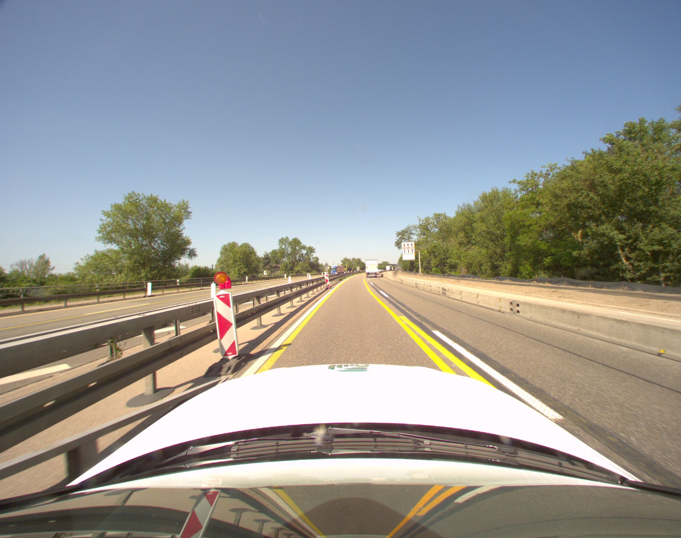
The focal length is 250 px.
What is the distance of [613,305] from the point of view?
9.17 m

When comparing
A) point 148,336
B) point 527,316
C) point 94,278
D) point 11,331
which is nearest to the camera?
point 148,336

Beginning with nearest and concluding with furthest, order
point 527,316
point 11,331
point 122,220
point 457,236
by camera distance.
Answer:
point 527,316
point 11,331
point 122,220
point 457,236

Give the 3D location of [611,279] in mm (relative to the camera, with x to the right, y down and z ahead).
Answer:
(16680, 722, 15986)

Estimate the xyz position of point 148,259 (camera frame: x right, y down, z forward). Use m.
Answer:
(-23.22, -0.87, 30.01)

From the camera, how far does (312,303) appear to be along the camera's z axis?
1163cm

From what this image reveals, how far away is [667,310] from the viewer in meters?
7.82

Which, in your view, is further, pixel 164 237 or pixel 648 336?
pixel 164 237

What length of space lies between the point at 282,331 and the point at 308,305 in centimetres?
463

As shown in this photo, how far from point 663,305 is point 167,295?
29.9 meters

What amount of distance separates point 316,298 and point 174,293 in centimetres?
1830

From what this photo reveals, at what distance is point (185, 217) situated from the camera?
34.3m

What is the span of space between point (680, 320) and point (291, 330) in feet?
34.2

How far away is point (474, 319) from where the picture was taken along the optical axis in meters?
7.46

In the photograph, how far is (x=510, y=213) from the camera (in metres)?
21.1

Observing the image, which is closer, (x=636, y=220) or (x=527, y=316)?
(x=527, y=316)

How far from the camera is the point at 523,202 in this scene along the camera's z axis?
21.7m

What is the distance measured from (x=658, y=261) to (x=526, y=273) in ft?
32.8

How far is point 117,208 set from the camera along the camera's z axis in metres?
27.5

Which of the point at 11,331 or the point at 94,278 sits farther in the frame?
the point at 94,278

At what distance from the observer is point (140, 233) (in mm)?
29931

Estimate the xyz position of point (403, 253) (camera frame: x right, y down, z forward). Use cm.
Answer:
(1391, -325, 6084)

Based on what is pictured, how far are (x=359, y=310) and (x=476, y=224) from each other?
227 ft
